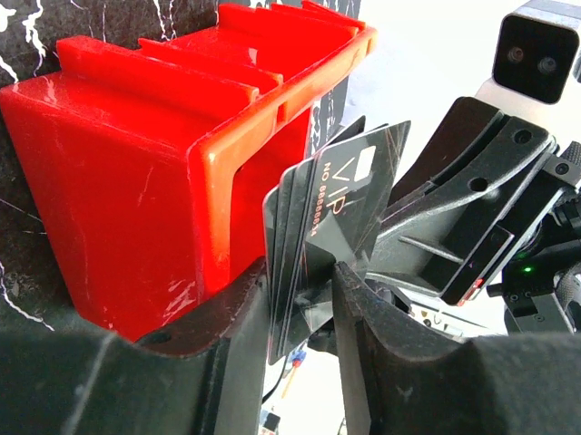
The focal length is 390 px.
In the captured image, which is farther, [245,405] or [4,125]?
[4,125]

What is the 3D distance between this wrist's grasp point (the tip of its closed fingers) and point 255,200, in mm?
103

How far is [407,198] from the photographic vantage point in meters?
0.18

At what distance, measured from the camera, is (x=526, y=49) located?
19.7 centimetres

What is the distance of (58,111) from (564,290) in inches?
12.20

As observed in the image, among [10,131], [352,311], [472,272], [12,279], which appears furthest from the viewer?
[472,272]

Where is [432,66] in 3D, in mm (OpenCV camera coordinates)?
(174, -184, 471)

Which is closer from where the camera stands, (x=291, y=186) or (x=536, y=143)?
(x=291, y=186)

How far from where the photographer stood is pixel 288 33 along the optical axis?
0.17 metres

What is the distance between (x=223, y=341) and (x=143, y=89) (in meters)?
0.07

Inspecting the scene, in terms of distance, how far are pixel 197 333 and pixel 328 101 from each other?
1.323ft

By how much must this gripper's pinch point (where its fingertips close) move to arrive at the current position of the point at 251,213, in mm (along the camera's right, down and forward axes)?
(-27, -22, 89)

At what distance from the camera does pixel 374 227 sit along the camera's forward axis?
0.15m

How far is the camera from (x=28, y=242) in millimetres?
140

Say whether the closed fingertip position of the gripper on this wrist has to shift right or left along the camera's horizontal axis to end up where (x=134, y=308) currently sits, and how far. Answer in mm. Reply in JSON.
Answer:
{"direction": "left", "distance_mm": 60}

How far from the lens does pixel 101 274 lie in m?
0.14

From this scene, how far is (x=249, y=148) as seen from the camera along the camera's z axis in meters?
0.10

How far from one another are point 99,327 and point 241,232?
87mm

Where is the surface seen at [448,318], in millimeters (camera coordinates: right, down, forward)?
(299, 191, 727)

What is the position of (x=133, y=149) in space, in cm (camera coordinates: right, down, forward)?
(-3.7, -1.6, 9.4)

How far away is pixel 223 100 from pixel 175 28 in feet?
0.33

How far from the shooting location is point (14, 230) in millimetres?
134

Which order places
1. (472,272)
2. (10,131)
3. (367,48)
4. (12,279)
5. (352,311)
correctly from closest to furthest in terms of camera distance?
(352,311), (10,131), (12,279), (367,48), (472,272)

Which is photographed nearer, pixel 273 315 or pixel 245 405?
pixel 245 405

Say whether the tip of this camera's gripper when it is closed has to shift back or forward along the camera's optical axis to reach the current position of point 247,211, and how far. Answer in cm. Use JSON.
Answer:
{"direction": "forward", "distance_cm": 9.0}

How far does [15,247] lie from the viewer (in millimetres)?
136

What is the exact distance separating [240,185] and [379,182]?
0.452 ft
